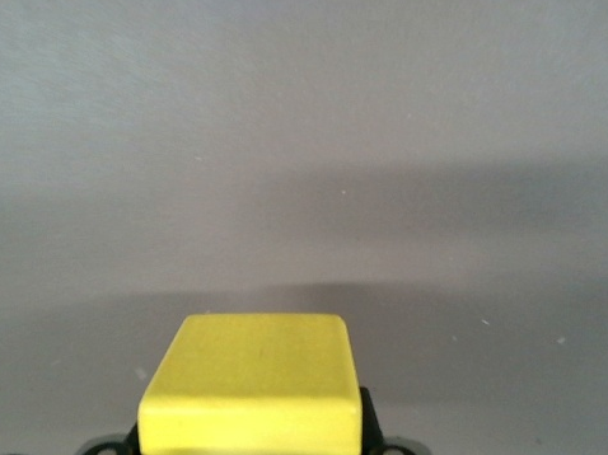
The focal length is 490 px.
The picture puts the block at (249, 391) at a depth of 11 centimetres.
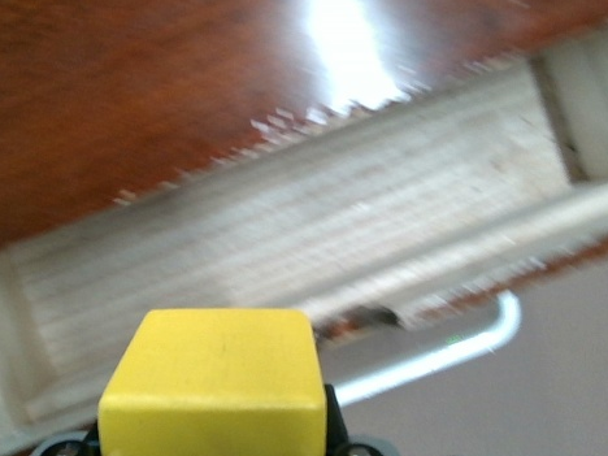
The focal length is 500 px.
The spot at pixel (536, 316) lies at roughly 40 centimetres from the camera.
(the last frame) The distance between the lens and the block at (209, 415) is 11 centimetres.
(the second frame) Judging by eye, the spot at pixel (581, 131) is 27 centimetres from the camera.
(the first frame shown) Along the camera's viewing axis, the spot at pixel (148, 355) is 22 centimetres out.
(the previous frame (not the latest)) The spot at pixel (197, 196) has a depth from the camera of 21 centimetres.
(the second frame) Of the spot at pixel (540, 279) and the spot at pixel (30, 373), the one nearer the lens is the spot at pixel (540, 279).
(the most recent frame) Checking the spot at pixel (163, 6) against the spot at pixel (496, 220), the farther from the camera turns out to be the spot at pixel (496, 220).
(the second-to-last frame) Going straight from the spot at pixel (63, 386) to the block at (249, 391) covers 15 centimetres.
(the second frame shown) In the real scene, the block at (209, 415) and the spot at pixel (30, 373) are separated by 17 centimetres, point to point.
